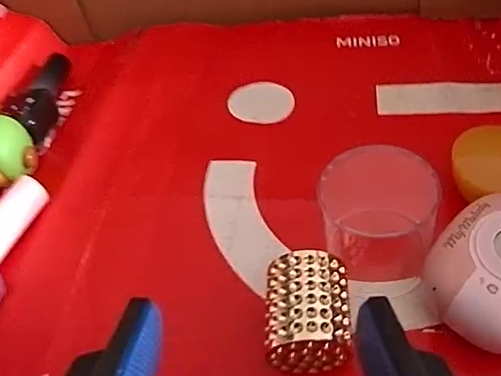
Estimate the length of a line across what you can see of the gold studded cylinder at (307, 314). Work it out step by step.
True size ≈ 3.8 cm
Endpoints: (307, 249), (307, 374)
Apparent size = 374 - 249 = 125 px
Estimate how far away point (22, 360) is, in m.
0.159
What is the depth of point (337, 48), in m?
0.264
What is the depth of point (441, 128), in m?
0.212
